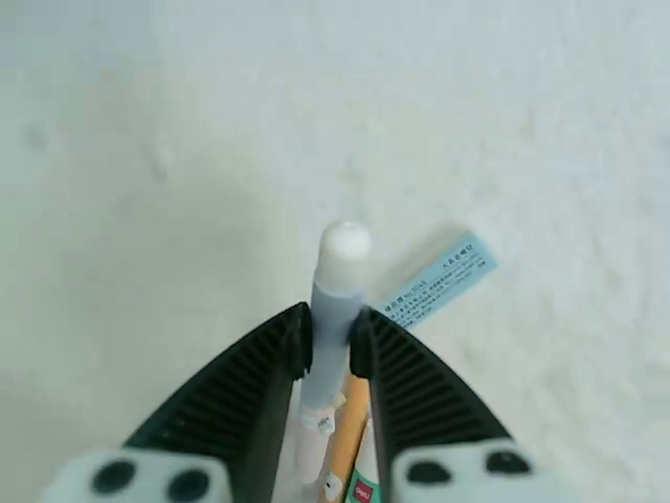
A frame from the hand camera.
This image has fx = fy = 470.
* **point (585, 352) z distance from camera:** 8.2 inches
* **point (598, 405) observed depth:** 8.3 inches
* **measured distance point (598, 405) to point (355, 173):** 5.9 inches
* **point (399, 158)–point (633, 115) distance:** 3.8 inches
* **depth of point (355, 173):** 8.5 inches
